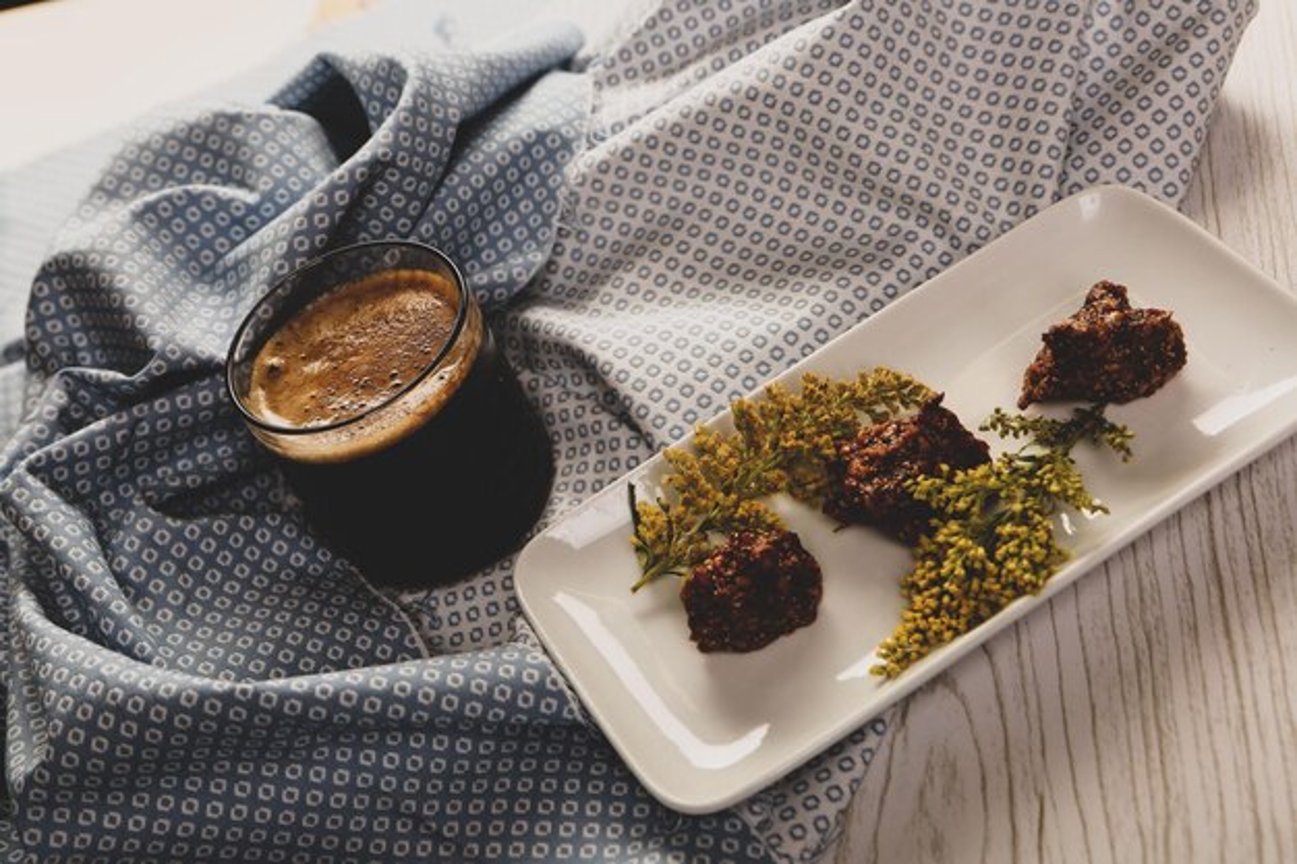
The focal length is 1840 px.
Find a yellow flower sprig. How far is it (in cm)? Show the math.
Position in the image: (757, 465)
Edges: (635, 548), (898, 371)
Size in pixels = sqrt((898 - 635)^2 + (548 - 371)^2) = 317 px
Real size: about 9.1 cm
Depth = focal length * real size / size in pixels = 1840 * 9.1 / 317 = 52.8 cm
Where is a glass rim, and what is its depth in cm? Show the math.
Position in the image: (301, 274)
Edges: (231, 396), (460, 272)
Size in pixels = sqrt((460 - 231)^2 + (396 - 272)^2) = 260 px
Real size: about 7.5 cm
Depth = focal length * real size / size in pixels = 1840 * 7.5 / 260 = 53.1 cm
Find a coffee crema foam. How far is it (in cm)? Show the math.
Position in the image: (363, 365)
Edges: (255, 432), (471, 301)
Size in pixels = sqrt((471 - 255)^2 + (432 - 301)^2) = 253 px
Real size: about 7.2 cm
Depth = focal length * real size / size in pixels = 1840 * 7.2 / 253 = 52.4 cm
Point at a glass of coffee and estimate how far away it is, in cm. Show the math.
Position in the image: (392, 415)
Edges: (301, 270), (487, 560)
Size in pixels = sqrt((487 - 301)^2 + (560 - 270)^2) = 345 px
Real size: about 9.8 cm
Depth = focal length * real size / size in pixels = 1840 * 9.8 / 345 = 52.3 cm
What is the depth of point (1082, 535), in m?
0.50
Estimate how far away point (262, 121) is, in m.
0.63
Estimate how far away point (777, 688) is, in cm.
49.9
